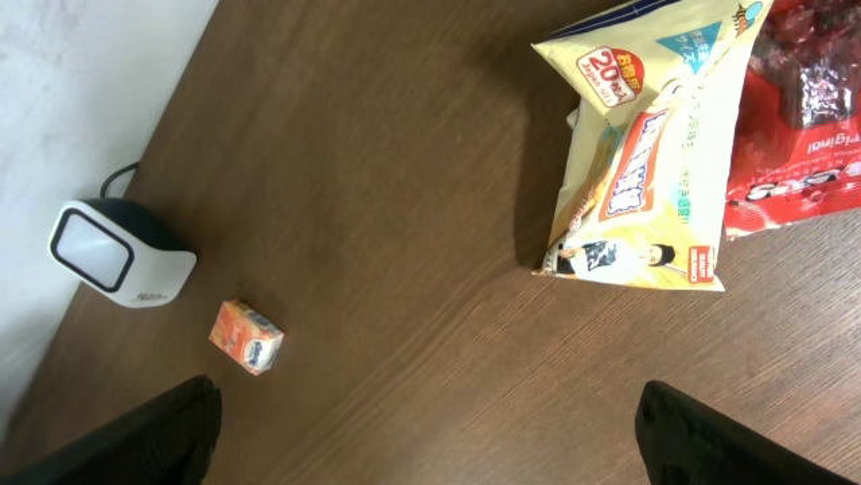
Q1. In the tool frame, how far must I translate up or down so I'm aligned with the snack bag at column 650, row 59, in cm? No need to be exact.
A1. 6 centimetres up

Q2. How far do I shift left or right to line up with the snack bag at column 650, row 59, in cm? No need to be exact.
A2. 12 centimetres right

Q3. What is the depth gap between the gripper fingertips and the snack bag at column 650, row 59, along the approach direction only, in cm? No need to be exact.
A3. ~19 centimetres

